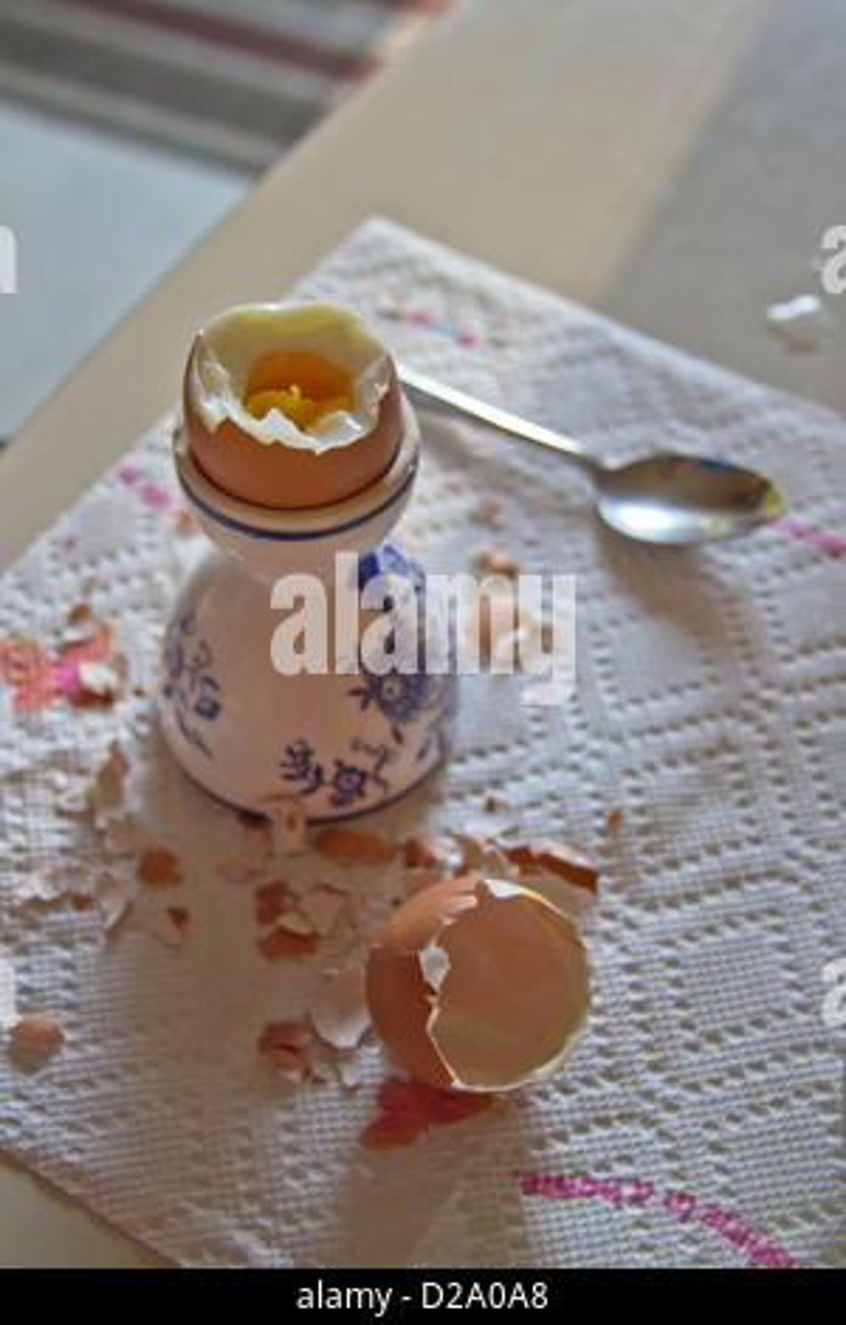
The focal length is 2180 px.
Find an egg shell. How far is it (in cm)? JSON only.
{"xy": [286, 460], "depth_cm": 41.5}
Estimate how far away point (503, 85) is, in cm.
63.8
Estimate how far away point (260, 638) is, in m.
0.456
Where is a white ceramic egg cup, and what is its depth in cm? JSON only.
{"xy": [294, 711], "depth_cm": 46.0}
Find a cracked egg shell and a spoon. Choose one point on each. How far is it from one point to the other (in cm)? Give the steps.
Cracked egg shell: pixel (477, 985), depth: about 43.1 cm
Spoon: pixel (638, 480), depth: about 53.5 cm
Gap across the image: about 11.6 cm
Depth gap = 53.5 - 43.1 = 10.4 cm
Distance = sqrt(gap across the image^2 + depth gap^2) = sqrt(11.6^2 + 10.4^2) = 15.6 cm
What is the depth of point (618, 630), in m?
0.513
